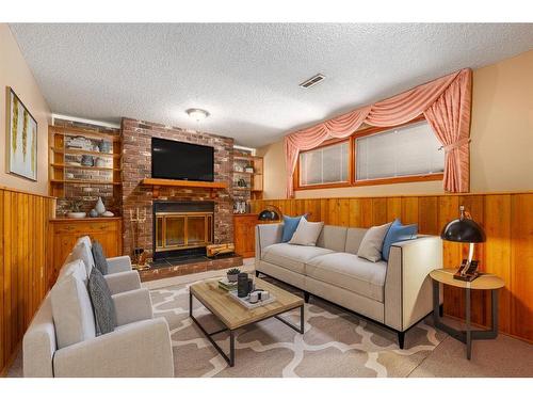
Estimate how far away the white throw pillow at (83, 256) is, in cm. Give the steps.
Edges: (83, 237), (88, 275)
Actual size: about 28.6 cm
Size in pixels = sqrt((88 - 83)^2 + (275 - 237)^2) = 38 px
Focal length: about 240 px
Depth = focal length * actual size / size in pixels = 240 * 28.6 / 38 = 180.6 cm
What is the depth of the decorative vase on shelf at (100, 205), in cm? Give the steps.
Edges: (97, 199), (103, 214)
Actual size: about 24.8 cm
Size in pixels = sqrt((103 - 97)^2 + (214 - 199)^2) = 16 px
Depth = focal length * actual size / size in pixels = 240 * 24.8 / 16 = 372.0 cm
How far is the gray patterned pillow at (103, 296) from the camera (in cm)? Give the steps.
Edges: (94, 266), (108, 332)
Actual size: about 35.6 cm
Size in pixels = sqrt((108 - 94)^2 + (332 - 266)^2) = 67 px
Depth = focal length * actual size / size in pixels = 240 * 35.6 / 67 = 127.5 cm
